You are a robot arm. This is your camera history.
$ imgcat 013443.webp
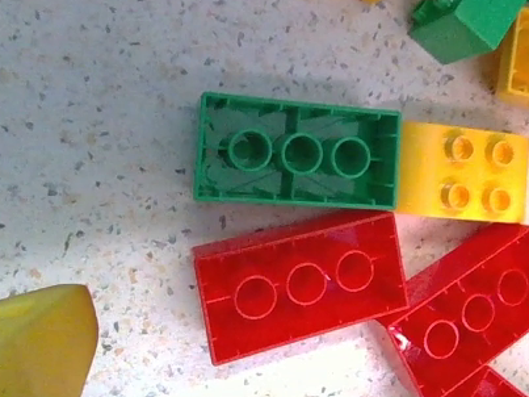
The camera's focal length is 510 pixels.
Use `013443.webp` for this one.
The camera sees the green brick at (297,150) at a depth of 16.4 cm.
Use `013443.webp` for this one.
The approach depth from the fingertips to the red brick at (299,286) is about 5.1 cm.
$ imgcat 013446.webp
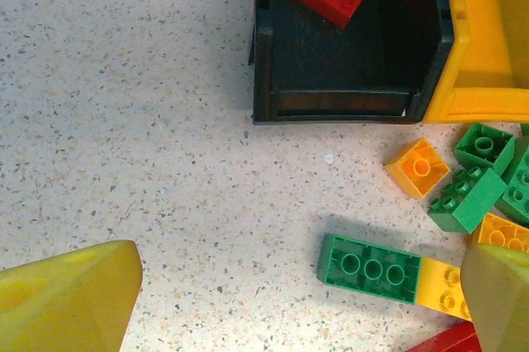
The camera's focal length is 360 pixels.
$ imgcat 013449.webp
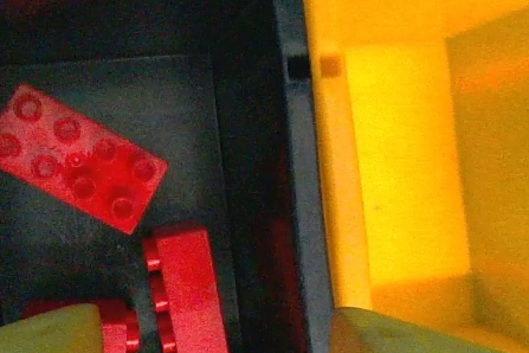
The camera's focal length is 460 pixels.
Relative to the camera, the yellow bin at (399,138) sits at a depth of 22.3 cm.
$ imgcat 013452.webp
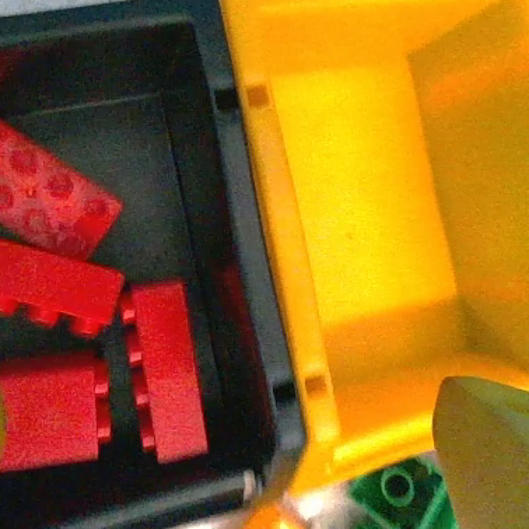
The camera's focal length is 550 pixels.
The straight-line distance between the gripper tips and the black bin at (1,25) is 12.0 cm.
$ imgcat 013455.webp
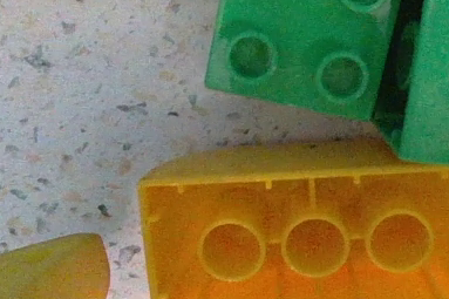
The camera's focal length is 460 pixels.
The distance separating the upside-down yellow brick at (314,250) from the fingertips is 0.7 cm.
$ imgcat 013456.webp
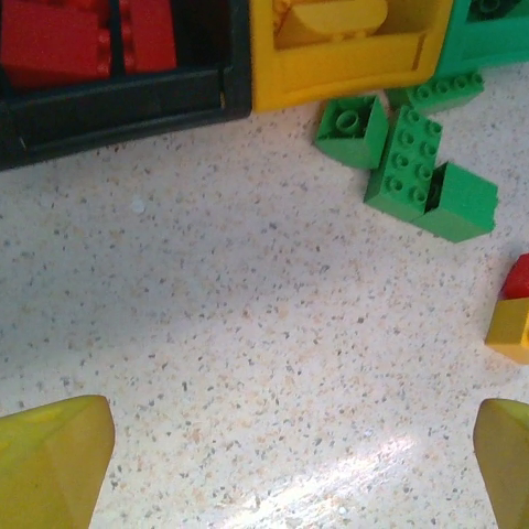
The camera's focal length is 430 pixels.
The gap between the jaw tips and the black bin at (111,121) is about 15.9 cm.
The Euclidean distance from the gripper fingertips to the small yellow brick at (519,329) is 21.2 cm.
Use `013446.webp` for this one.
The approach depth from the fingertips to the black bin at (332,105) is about 15.4 cm.
